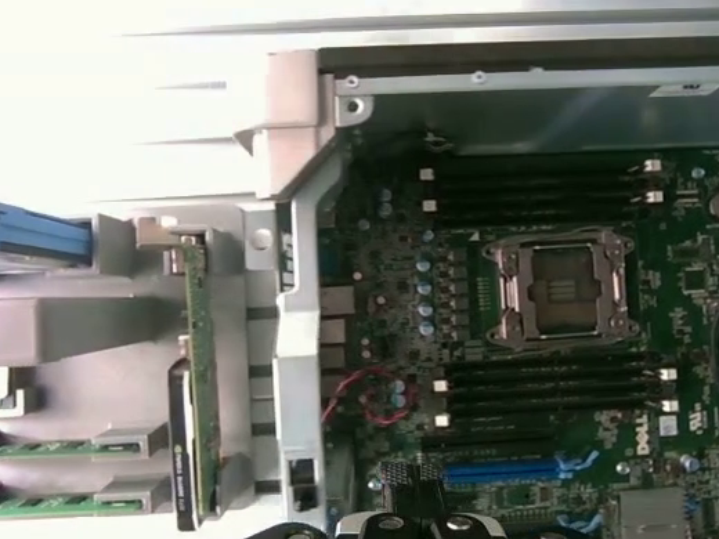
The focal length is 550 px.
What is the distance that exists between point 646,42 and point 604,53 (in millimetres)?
18

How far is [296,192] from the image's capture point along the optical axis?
22.8 cm

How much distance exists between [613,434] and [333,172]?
0.867 ft

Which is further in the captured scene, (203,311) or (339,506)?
(203,311)

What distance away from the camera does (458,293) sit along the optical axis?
0.352m

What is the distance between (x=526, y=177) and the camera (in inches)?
14.09

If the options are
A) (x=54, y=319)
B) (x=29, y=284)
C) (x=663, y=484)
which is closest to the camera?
(x=54, y=319)

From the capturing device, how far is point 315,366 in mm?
209

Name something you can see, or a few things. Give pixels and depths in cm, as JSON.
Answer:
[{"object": "motherboard", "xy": [403, 300], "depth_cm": 35.8}]

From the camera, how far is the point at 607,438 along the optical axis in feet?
1.151

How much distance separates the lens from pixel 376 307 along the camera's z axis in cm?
35.7

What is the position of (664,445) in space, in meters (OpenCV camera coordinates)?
(0.204, 0.118, 0.350)

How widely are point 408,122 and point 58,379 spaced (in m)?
0.287

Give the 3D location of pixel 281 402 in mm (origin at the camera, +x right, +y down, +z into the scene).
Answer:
(-30, 51, 209)

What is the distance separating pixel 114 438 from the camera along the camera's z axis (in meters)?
0.350

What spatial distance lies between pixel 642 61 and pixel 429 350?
0.209m

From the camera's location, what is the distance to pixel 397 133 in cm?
29.8

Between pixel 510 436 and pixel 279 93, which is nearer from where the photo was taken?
pixel 279 93
